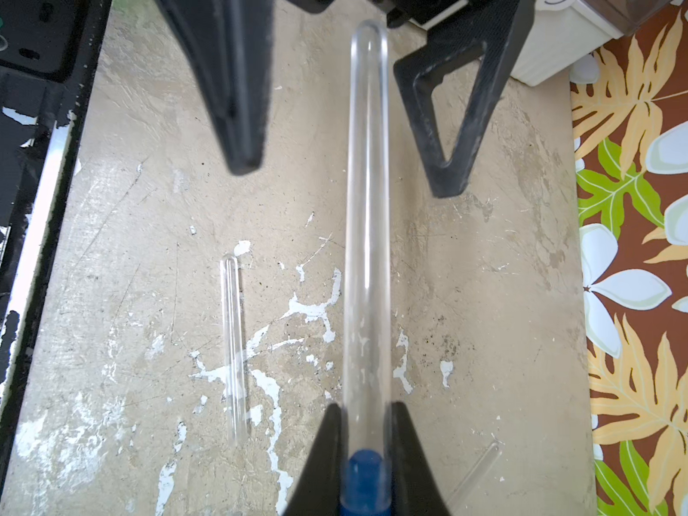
Q1. depth from camera for the bare test tube at [234, 345]
a) 56.2 centimetres b) 26.1 centimetres
A1. b

Q2. From this vantage point, how far off is the surface at [21, 261]?
a) 6.9 centimetres b) 12.3 centimetres c) 21.9 centimetres d) 3.9 centimetres
A2. c

Q3. How far is the bare test tube at [234, 345] from the surface at [21, 261]?
a) 15.5 centimetres b) 27.8 centimetres
A3. a

Q4. Given the surface at [332, 35] and the surface at [227, 185], return the one farther from the camera.
a) the surface at [227, 185] b) the surface at [332, 35]
A4. b

Q5. Can you tell how far the surface at [179, 334] is from the camera?
a) 7.0 centimetres b) 47.4 centimetres c) 13.2 centimetres d) 25.0 centimetres
A5. d

